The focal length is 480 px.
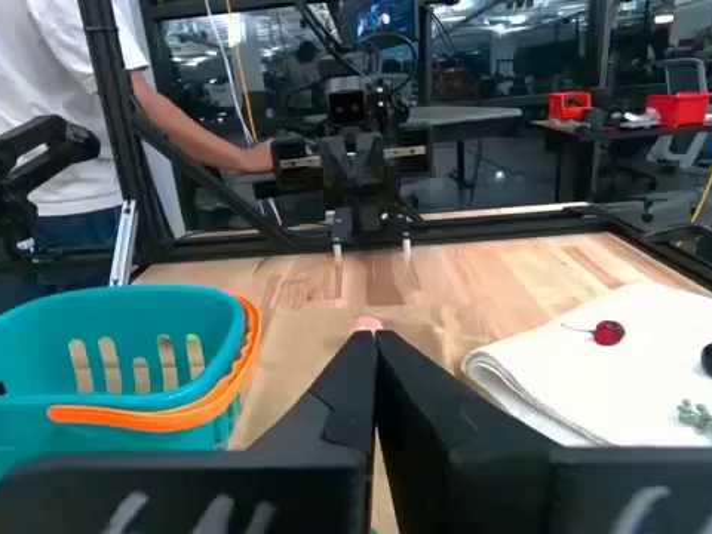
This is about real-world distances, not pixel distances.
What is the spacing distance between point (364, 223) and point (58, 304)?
463 mm

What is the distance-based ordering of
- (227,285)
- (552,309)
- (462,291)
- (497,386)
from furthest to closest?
(227,285) > (462,291) > (552,309) > (497,386)

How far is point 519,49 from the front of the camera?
322.3 cm

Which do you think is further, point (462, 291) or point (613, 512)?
point (462, 291)

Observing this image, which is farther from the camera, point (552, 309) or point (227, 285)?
point (227, 285)

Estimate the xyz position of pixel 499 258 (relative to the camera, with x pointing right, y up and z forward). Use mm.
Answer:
(199, 11, 687)

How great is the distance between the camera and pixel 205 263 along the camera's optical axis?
756 mm

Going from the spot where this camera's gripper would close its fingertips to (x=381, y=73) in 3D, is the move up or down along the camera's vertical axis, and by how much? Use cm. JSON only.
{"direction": "up", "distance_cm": 26.1}

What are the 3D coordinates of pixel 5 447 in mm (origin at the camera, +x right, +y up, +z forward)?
(-201, -103, 263)

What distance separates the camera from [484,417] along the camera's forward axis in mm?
67

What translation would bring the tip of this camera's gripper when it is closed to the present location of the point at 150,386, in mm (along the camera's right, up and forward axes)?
(-184, -86, 302)

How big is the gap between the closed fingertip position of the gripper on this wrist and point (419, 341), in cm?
37.4

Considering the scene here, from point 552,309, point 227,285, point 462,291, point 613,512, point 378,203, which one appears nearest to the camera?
point 613,512

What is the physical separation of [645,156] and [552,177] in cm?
51.6

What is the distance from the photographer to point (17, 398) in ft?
0.82

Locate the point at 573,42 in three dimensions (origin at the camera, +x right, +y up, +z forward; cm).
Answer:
(141.2, 146.6, 321.4)

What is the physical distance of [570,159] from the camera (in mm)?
2873

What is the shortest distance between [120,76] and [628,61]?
338.6 centimetres

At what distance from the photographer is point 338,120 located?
0.56 meters

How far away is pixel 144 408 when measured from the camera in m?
0.25

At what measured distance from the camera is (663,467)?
3.7 cm

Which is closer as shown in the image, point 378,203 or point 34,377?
point 34,377

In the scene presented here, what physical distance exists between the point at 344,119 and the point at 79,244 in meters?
0.61

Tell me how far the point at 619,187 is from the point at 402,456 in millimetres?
3350

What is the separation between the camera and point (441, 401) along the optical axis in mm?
72

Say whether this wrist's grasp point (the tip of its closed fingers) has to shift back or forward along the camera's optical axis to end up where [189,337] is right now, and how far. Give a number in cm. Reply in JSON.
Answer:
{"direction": "forward", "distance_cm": 29.1}

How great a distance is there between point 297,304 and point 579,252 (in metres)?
0.40
